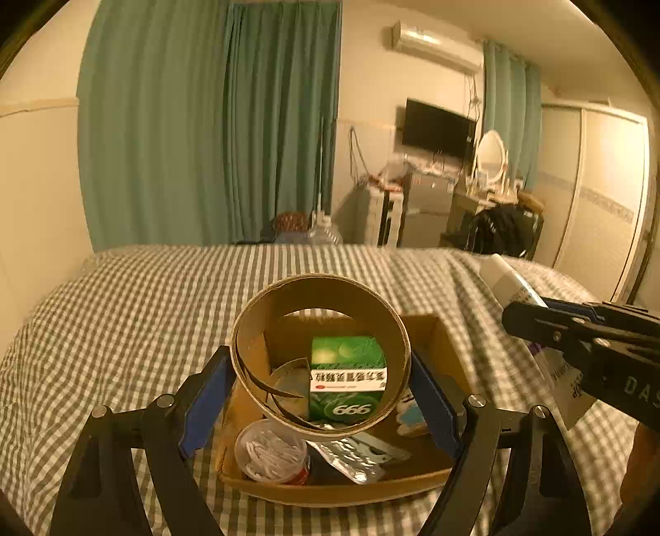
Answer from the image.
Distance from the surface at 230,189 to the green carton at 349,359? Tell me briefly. 2.10 meters or so.
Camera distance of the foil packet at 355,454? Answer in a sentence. It's 0.21 meters away.
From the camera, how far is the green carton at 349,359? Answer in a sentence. It's 0.26 meters away.
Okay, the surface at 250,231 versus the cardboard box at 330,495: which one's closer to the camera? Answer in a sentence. It's the cardboard box at 330,495.
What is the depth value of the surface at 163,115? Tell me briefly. Roughly 0.83 meters.
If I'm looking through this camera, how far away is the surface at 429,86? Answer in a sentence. That's 1.58 meters.
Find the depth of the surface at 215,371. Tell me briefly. Looks like 0.09 meters.
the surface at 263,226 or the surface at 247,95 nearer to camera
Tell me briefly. The surface at 247,95, by the look of it.
